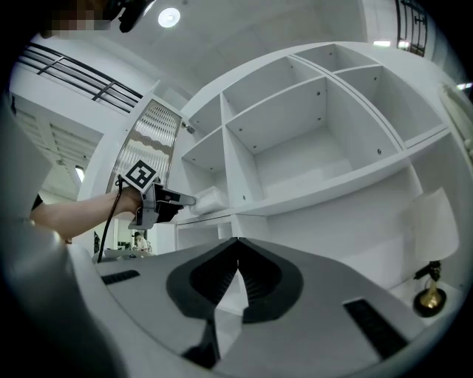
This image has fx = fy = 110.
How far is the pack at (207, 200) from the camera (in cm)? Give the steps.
Actual size ~ 6.2 cm
Opposite edges: (205, 190), (210, 212)
Size in the image = sqrt((210 - 205)**2 + (212 - 190)**2) = 23 px
Depth = focal length * actual size / size in the image = 110 * 6.2 / 23 = 29.7 cm
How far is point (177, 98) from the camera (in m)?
2.774
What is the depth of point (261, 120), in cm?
38.3
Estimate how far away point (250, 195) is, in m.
0.378
